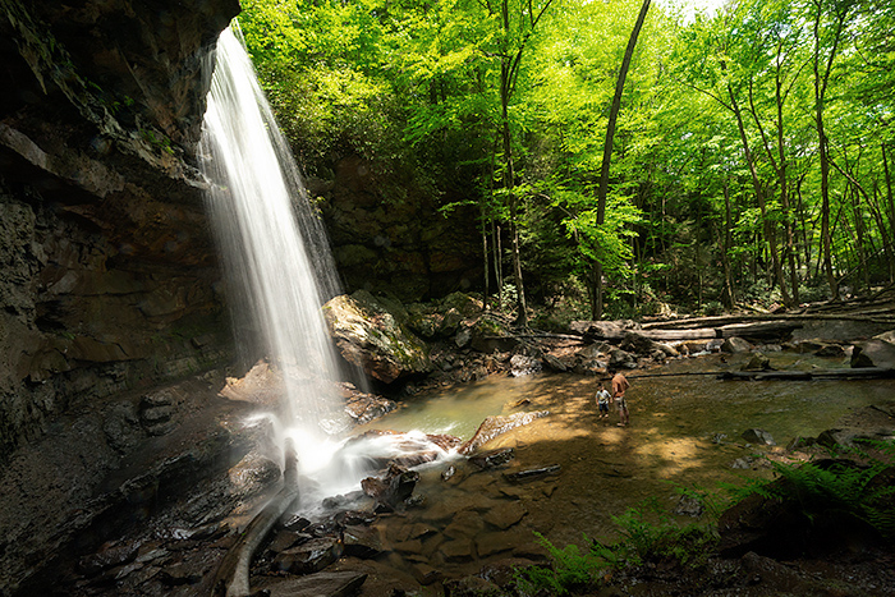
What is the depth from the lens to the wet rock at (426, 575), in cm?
385.0
